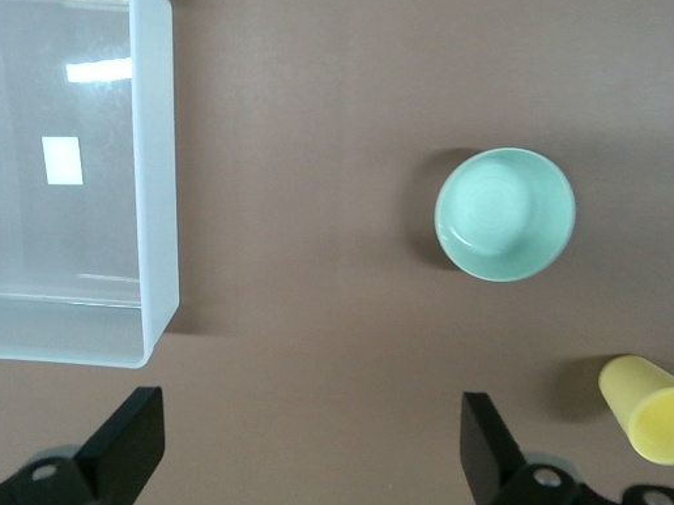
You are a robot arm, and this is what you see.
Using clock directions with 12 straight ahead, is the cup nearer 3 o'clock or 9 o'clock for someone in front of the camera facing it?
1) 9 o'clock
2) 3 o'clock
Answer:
1)
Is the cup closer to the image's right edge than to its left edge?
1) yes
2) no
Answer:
1)
